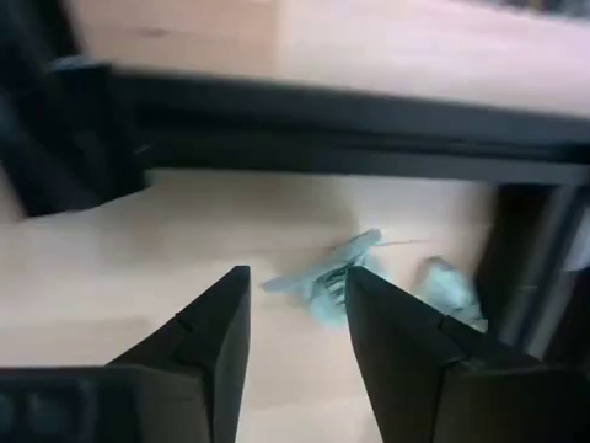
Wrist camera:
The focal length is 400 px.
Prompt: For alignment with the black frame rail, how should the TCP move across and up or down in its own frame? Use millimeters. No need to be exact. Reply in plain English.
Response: Before approaching the black frame rail, the arm must first move 45 mm left and 46 mm up.

